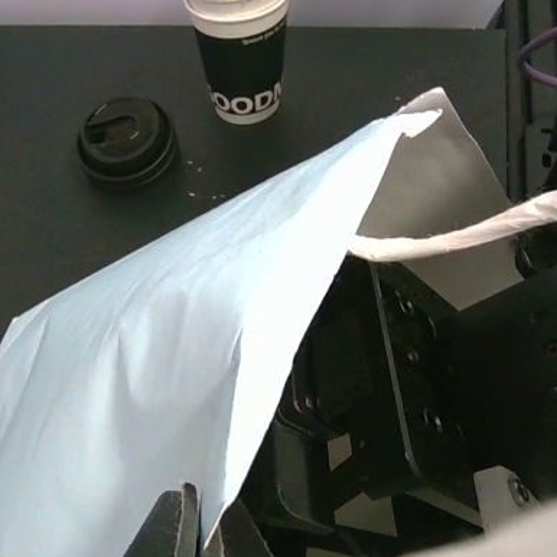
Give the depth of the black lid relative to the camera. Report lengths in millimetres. 476
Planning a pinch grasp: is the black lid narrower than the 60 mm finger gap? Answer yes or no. no
